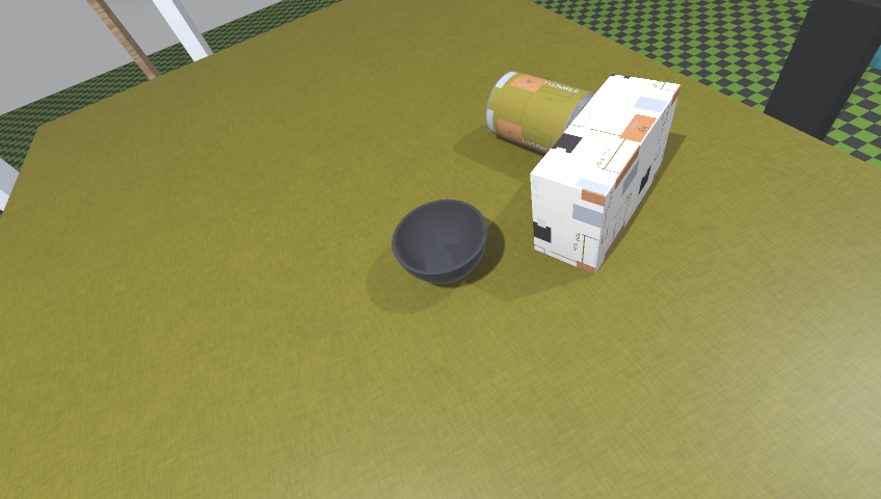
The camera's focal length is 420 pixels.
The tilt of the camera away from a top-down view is 40 degrees.
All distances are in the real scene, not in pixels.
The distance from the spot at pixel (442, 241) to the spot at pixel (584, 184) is 164 millimetres.
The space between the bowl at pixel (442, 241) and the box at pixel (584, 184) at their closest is 41 millimetres.
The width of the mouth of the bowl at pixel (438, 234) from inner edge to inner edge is 83 millimetres.
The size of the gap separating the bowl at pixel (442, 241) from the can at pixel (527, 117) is 117 millimetres.
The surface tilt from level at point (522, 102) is 39 degrees.
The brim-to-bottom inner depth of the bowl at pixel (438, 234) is 42 millimetres.
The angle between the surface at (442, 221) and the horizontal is 64 degrees.
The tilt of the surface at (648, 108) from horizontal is 0 degrees.
